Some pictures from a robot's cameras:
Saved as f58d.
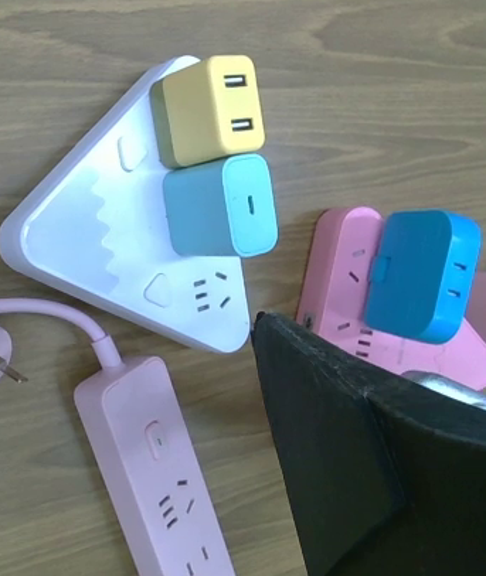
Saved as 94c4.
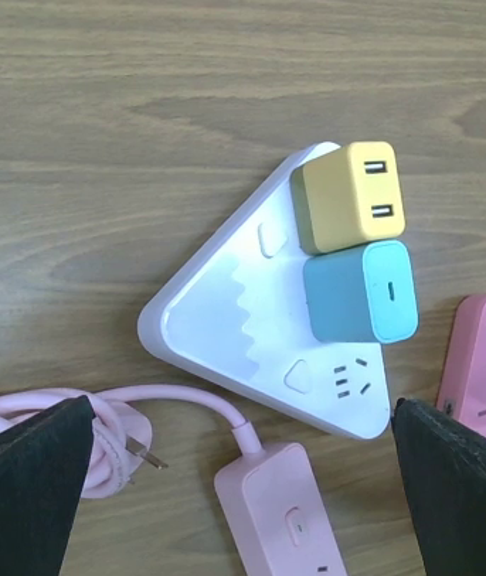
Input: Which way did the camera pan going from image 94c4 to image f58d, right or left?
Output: right
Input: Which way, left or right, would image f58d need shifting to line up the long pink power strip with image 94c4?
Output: right
